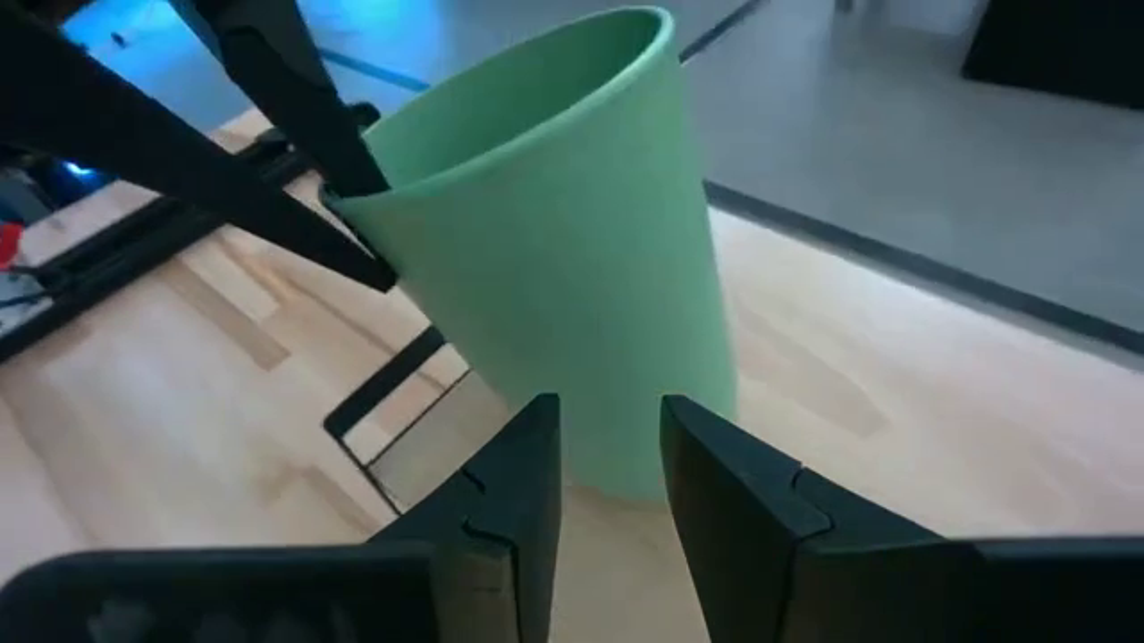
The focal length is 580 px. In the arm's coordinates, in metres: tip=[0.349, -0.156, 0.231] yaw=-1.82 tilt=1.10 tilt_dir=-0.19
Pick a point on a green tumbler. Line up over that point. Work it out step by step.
Green tumbler: at (538, 225)
Where the gripper would land: (642, 586)
Offset right in the image: about -0.013 m
Offset up in the image: about 0.023 m
Image right, in the arm's axes = (cos(yaw), sin(yaw)) = (cos(-1.82), sin(-1.82)) = (-0.247, -0.969)
Image up, in the arm's axes = (-sin(yaw), cos(yaw)) = (0.969, -0.247)
Move = offset right * image right + offset up * image up = -0.013 * (-0.247, -0.969) + 0.023 * (0.969, -0.247) = (0.025, 0.007) m
Target = tip + move = (0.349, -0.156) + (0.025, 0.007) = (0.374, -0.149) m
Length of the move = sqrt(0.025^2 + 0.007^2) = 0.026 m
Lined up to begin with (within 0.02 m)? 0.026 >= 0.02, so no
